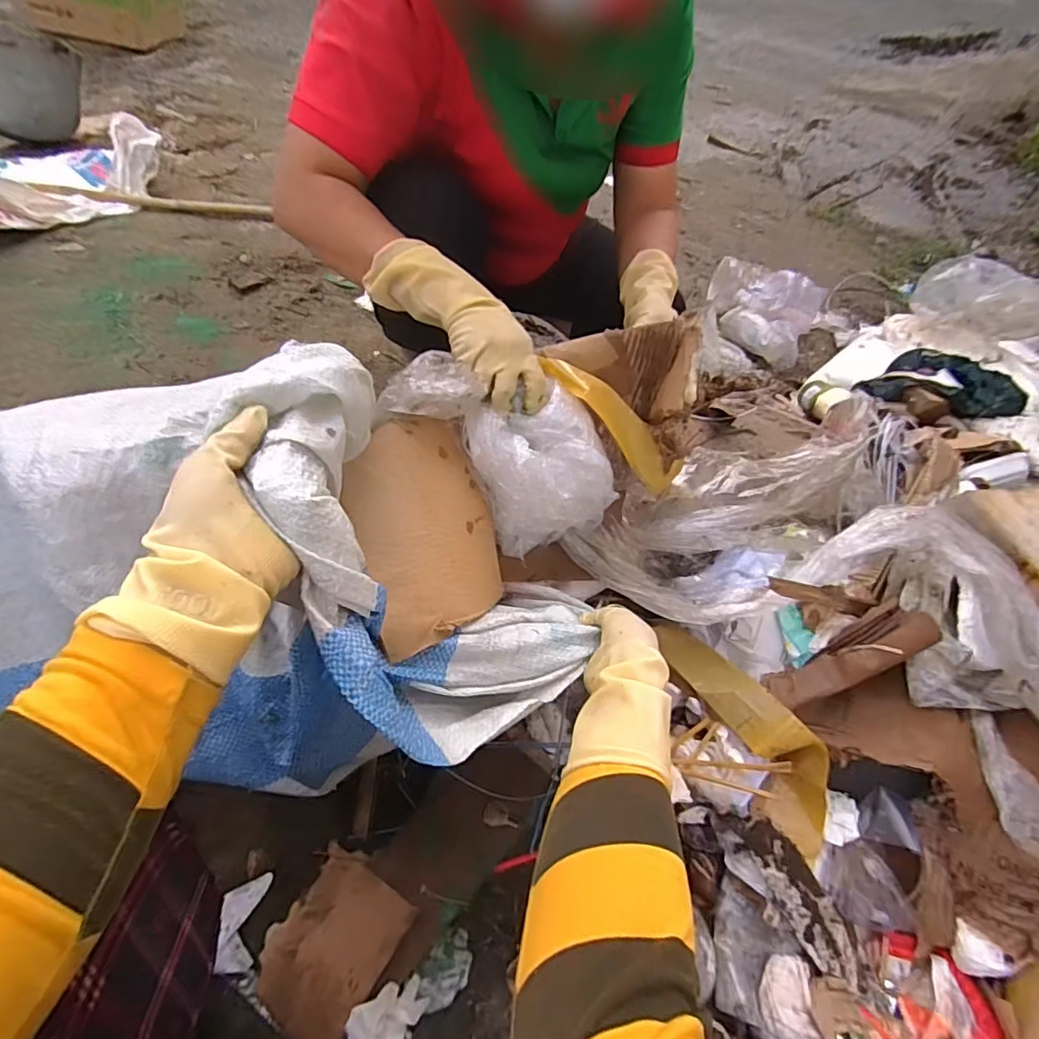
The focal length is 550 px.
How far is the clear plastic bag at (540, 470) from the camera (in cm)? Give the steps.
Opposite edges: (475, 406), (524, 556)
True size ≈ 17.5 cm
Size in the image = √((524 − 475)² + (556 − 406)²) = 158 px
Depth = focal length × true size / size in the image = 550 × 17.5 / 158 = 60.9 cm
